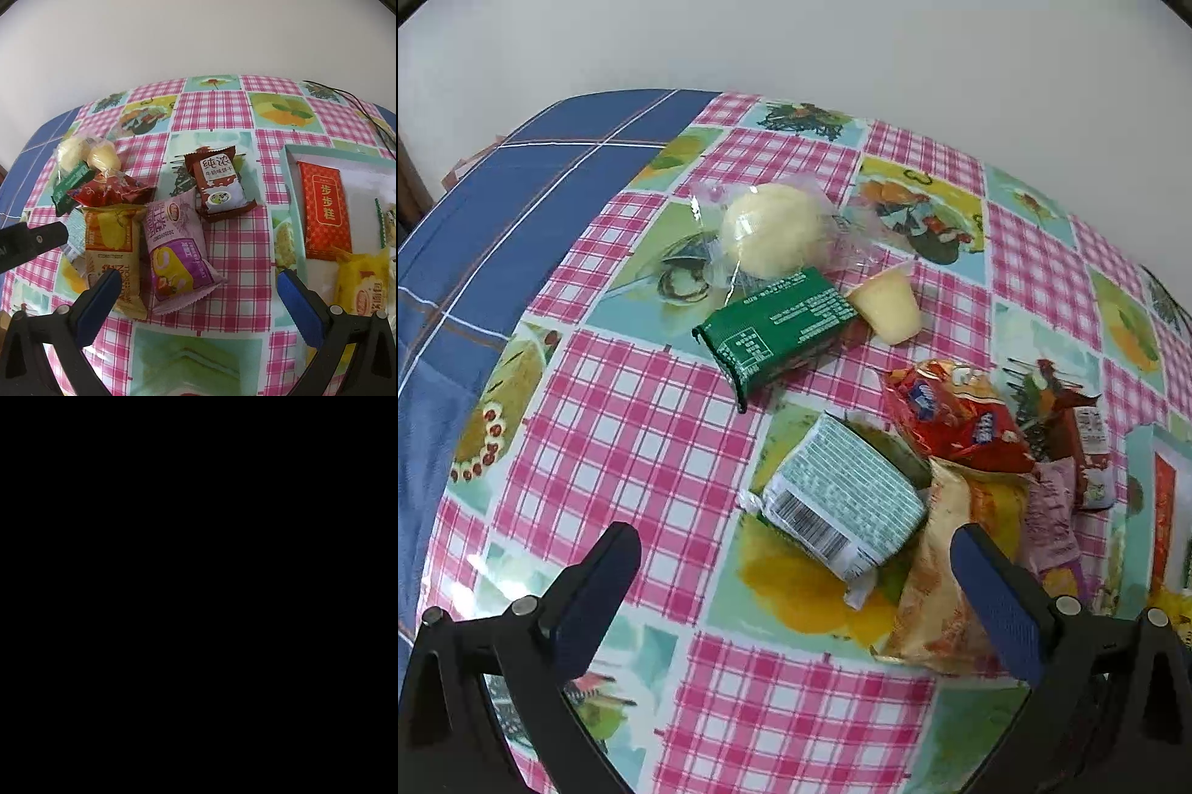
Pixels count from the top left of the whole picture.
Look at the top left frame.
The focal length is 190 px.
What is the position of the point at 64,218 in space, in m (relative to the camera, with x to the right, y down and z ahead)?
(-0.191, 0.024, 0.217)

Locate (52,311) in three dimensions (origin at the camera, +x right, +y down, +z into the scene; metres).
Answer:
(-0.182, 0.134, 0.146)

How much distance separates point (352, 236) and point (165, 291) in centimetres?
19.5

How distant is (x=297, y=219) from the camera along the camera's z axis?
0.148 metres

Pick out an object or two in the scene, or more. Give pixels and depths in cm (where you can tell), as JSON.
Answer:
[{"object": "yellow packet", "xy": [362, 286]}, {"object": "purple packet", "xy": [178, 253], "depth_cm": 13.2}, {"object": "pale green packet", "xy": [77, 234], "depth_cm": 16.8}, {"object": "checked tablecloth", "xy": [219, 109], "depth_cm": 28.3}]

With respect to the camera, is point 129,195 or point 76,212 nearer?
point 129,195

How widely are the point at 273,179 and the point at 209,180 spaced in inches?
3.12

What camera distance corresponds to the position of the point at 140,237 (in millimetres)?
162

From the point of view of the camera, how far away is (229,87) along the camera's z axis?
12.87 inches

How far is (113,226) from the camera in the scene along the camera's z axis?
0.144m

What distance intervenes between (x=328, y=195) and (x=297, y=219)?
63mm

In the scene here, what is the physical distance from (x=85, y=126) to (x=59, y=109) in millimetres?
274

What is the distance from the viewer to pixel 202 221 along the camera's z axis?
0.186 m

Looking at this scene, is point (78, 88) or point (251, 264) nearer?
point (251, 264)

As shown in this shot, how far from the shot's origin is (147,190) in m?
0.200

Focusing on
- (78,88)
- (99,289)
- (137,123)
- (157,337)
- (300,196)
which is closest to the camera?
(99,289)

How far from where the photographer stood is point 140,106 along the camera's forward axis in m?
0.329

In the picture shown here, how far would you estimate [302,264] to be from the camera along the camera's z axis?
5.03 inches
